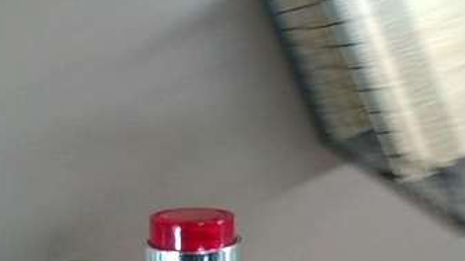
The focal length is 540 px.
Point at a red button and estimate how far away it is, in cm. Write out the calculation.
Pixel: (178, 229)
Edges: (149, 229), (233, 229)
Size in the image = 233 − 149 = 84 px
Actual size ≈ 2.3 cm
Depth = focal length × actual size ÷ size in the image = 540 × 2.3 ÷ 84 = 14.8 cm
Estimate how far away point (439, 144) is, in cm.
31.2
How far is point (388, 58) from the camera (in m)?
0.294
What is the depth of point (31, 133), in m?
0.445
